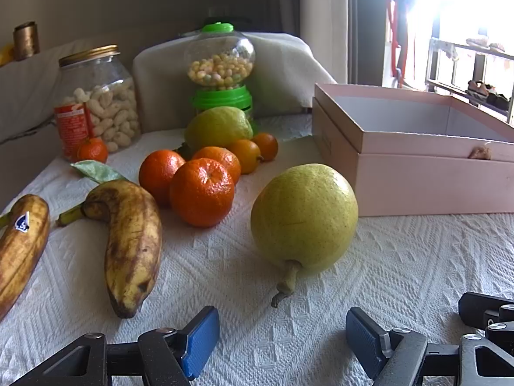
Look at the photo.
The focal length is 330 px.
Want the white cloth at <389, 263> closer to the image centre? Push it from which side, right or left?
right
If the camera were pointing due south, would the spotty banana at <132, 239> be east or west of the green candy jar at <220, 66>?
east
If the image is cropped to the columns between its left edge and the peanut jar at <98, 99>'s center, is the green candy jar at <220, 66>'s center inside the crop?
no
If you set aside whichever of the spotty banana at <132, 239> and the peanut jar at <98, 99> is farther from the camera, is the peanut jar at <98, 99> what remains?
no
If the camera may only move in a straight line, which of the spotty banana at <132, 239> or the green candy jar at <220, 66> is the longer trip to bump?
the green candy jar
